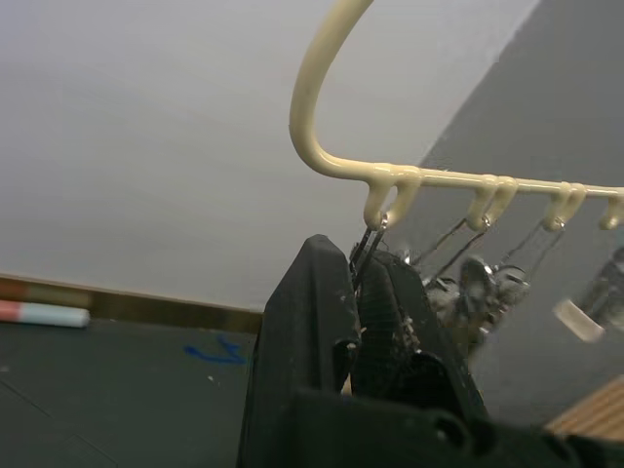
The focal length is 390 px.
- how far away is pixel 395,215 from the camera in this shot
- Around 0.105 m
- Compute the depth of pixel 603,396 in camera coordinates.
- Around 0.436 m
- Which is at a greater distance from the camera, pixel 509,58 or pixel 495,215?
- Pixel 509,58
